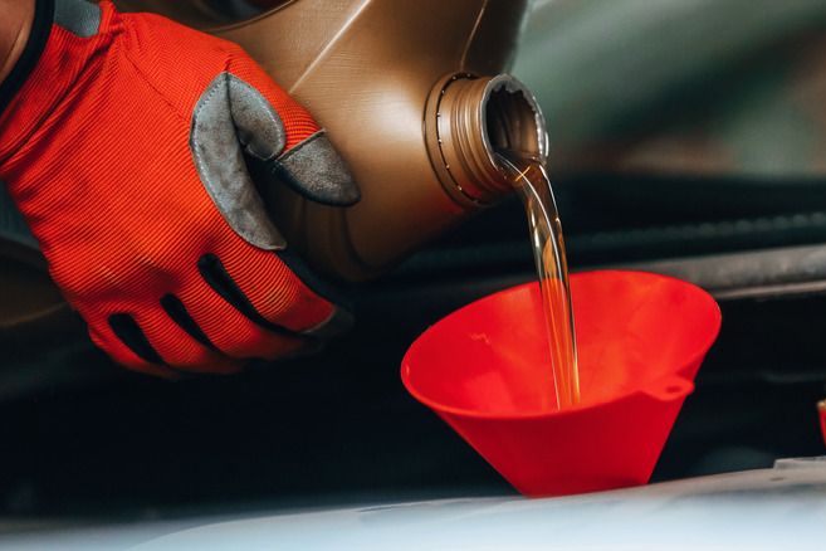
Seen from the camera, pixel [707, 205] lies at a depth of 605 mm.
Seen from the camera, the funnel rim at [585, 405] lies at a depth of 428 mm.
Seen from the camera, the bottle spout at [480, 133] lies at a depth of 504 mm.
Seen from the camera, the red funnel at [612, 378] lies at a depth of 552 mm.
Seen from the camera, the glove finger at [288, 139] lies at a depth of 505 mm.
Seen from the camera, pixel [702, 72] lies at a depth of 593 mm.
